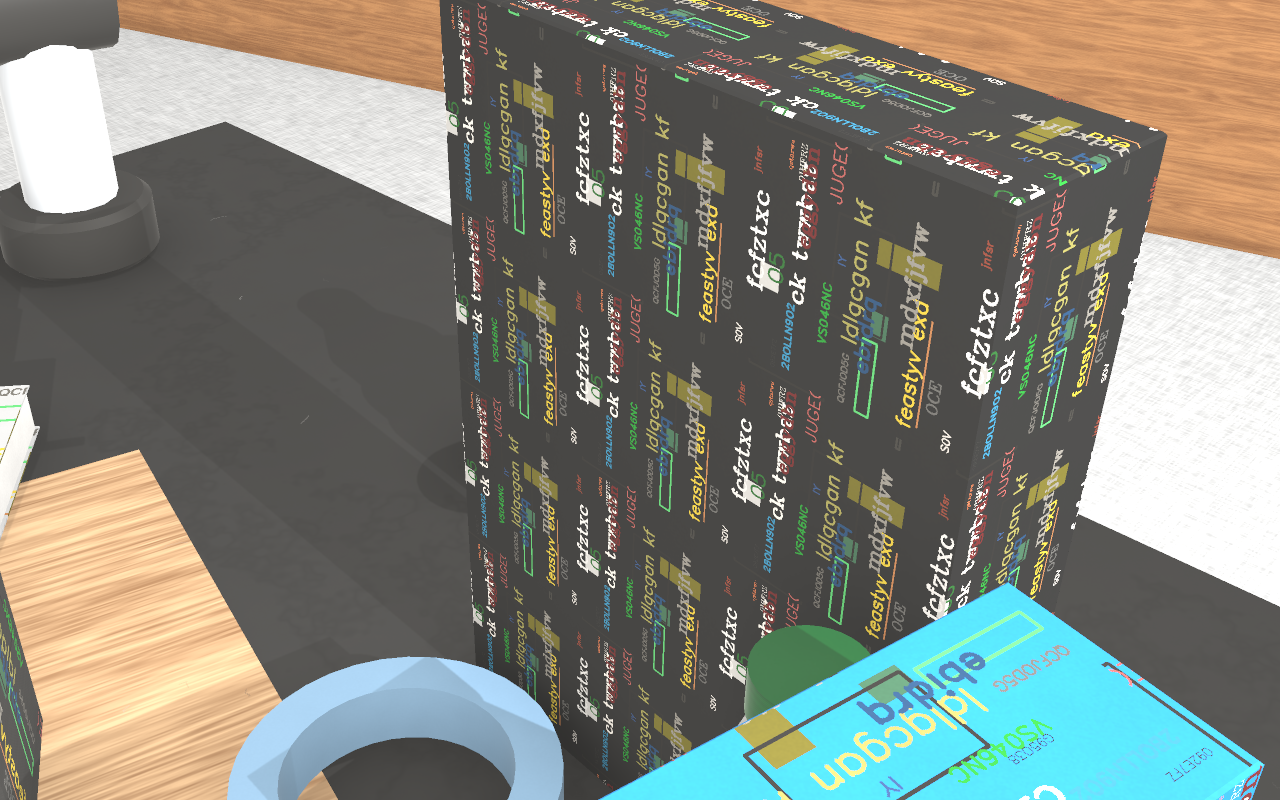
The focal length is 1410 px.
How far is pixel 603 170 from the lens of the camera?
1.199 ft

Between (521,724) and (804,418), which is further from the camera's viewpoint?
(521,724)

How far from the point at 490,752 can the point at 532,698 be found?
0.025m

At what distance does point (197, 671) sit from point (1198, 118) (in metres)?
2.193

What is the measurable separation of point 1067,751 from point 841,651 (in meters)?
0.090

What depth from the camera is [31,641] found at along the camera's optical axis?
539 mm

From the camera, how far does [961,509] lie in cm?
31.4

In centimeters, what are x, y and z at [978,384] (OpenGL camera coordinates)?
(7.1, 0.3, -29.7)

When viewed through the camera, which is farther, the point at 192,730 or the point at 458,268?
the point at 192,730

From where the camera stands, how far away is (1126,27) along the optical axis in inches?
91.38

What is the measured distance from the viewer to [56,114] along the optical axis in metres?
0.746

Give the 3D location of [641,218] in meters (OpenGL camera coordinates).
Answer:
(0.000, 0.046, -0.361)

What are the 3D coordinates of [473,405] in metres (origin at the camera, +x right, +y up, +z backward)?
(-0.054, -0.002, -0.459)

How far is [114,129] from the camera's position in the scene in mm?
2761

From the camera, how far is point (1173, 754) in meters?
0.244

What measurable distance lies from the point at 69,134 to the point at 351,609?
35.3 centimetres

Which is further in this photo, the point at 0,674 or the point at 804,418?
the point at 0,674

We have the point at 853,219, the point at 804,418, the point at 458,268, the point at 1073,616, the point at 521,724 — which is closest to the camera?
the point at 853,219

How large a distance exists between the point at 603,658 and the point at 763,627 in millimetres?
86

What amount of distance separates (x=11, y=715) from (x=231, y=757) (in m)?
0.075

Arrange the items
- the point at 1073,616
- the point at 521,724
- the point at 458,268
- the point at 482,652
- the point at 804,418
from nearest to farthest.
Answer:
the point at 804,418, the point at 458,268, the point at 521,724, the point at 482,652, the point at 1073,616

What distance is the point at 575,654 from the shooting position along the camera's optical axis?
1.535 feet

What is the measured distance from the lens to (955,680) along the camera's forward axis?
25.8cm
